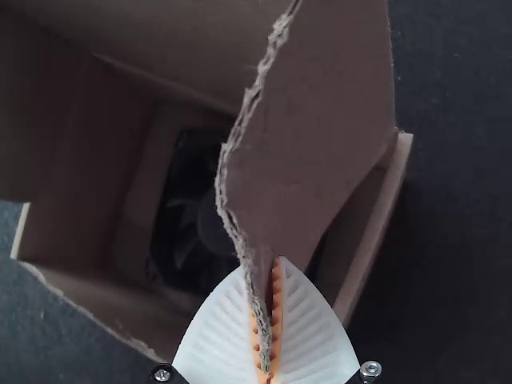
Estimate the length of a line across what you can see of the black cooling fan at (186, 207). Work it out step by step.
True size ≈ 9.1 cm
Opposite edges: (177, 140), (199, 296)
Size in the image = √((199 − 177)² + (296 − 140)²) = 158 px
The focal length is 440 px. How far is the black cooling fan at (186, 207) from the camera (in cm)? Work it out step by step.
Depth = focal length × true size ÷ size in the image = 440 × 9.1 ÷ 158 = 25.3 cm
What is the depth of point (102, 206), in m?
0.27
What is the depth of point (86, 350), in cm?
28.8
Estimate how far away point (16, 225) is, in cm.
32.5
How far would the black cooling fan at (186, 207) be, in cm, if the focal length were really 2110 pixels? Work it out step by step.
Depth = focal length × true size ÷ size in the image = 2110 × 9.1 ÷ 158 = 121.5 cm
